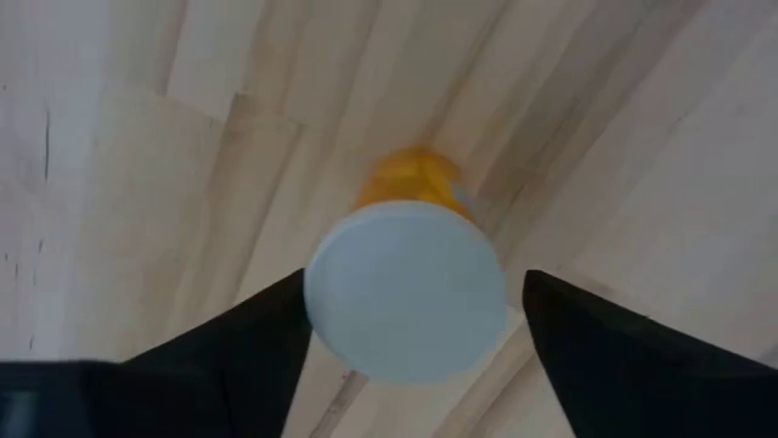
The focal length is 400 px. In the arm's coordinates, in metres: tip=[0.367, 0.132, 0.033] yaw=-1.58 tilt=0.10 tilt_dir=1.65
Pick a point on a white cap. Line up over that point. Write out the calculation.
White cap: pixel (406, 275)
Going straight down, the gripper lands at: (427, 291)
Gap right in the picture ≈ -0.004 m
Gap up in the picture ≈ 0.018 m
Picture right, in the arm's axes = (cos(yaw), sin(yaw)) = (cos(-1.58), sin(-1.58)) = (-0.009, -1.000)
Picture up, in the arm's axes = (-sin(yaw), cos(yaw)) = (1.000, -0.009)
Move = gap right * picture right + gap up * picture up = -0.004 * (-0.009, -1.000) + 0.018 * (1.000, -0.009) = (0.018, 0.004) m
New position = tip + move = (0.367, 0.132) + (0.018, 0.004) = (0.385, 0.136) m
Distance to move = sqrt(0.018^2 + 0.004^2) = 0.018 m
Lined up before the move (within 0.02 m)? 0.018 < 0.02, so yes
